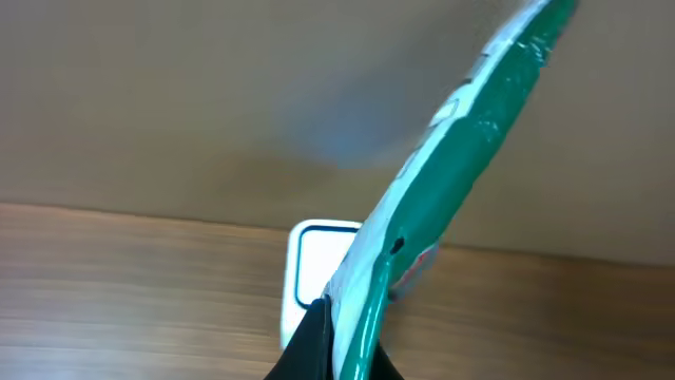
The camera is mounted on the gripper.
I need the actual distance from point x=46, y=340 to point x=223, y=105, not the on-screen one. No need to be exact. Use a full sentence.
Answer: In the real scene, point x=46, y=340 and point x=223, y=105 are separated by 30 cm, point to point.
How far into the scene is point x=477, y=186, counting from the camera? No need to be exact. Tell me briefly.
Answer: Looking through the camera, point x=477, y=186 is about 38 cm away.
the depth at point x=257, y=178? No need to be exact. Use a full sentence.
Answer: The distance between the camera and point x=257, y=178 comes out to 39 cm.
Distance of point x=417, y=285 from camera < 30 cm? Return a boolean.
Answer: False
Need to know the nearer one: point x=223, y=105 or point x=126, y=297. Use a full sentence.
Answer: Comparing how far point x=223, y=105 and point x=126, y=297 are from the camera, the nearer is point x=223, y=105.
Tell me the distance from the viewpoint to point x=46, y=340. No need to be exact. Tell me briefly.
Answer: The z-distance from the camera to point x=46, y=340 is 34 cm.
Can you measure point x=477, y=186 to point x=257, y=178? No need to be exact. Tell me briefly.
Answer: The estimated distance from point x=257, y=178 to point x=477, y=186 is 25 cm.
